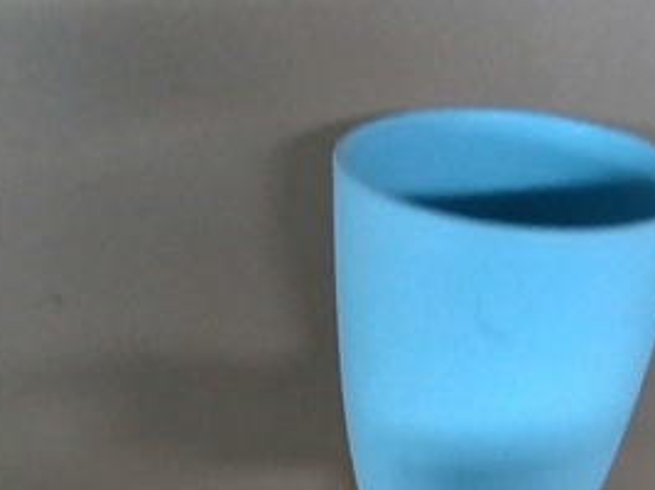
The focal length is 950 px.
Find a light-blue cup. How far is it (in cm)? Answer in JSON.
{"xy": [509, 246], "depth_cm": 18.9}
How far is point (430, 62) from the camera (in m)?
0.243
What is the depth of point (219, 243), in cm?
26.7
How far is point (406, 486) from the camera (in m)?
0.226
